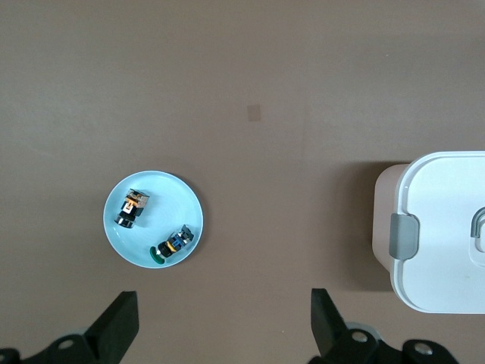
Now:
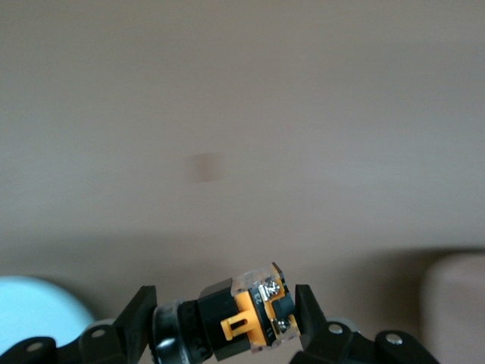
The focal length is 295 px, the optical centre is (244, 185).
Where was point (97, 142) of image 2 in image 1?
[193, 98]
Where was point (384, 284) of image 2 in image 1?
[352, 180]
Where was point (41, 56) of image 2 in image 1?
[159, 47]
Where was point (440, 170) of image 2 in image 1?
[391, 116]
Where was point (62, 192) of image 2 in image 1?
[175, 127]
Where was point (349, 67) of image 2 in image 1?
[341, 52]
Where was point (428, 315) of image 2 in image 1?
[374, 196]
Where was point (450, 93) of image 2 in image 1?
[401, 68]
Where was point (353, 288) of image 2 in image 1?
[335, 182]
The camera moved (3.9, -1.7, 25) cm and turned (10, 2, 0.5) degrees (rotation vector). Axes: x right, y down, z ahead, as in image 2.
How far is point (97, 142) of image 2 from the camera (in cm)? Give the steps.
Same point in image 1: (193, 98)
Lens distortion: small
Without the rotation = (193, 98) rotated by (-10, -2, -0.5) degrees = (184, 152)
Shift in x = 184 - 97 = 87 px
Pixels from centre = 184 - 244 = -60 px
Depth = (focal length * move right - pixels from centre * move ahead) / shift = (295 * 3.9 - (-60) * 25) / 87 = (1150.5 - (-1500)) / 87 = 2650.5 / 87 = 30.5 cm
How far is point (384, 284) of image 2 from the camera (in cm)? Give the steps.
Same point in image 1: (352, 180)
Lens distortion: small
Without the rotation = (352, 180) rotated by (-10, -2, -0.5) degrees = (342, 231)
Shift in y = 231 - 284 = -53 px
Pixels from centre = 231 - 185 = 46 px
Depth = (focal length * move down - pixels from centre * move ahead) / shift = (295 * (-1.7) - 46 * 25) / (-53) = (-501.5 - 1150) / (-53) = -1651.5 / (-53) = 31.2 cm
